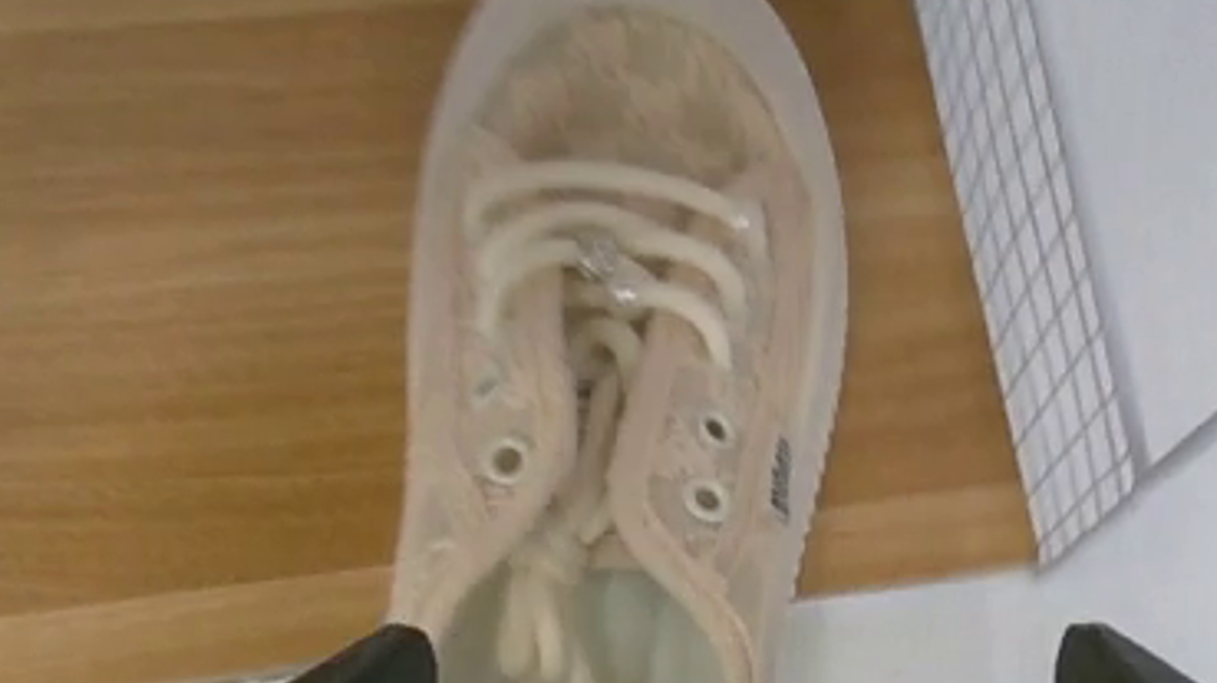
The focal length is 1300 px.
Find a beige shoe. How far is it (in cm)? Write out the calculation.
Position in the image: (631, 262)
Opposite edges: (407, 495), (805, 521)
Size in pixels = √((805 − 407)² + (521 − 495)²) = 399 px
Actual size ≈ 7.3 cm
Distance from the camera = focal length × actual size ÷ size in pixels = 1300 × 7.3 ÷ 399 = 23.8 cm
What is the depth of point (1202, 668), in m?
0.32
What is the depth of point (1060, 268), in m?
0.28
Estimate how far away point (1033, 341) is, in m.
0.31
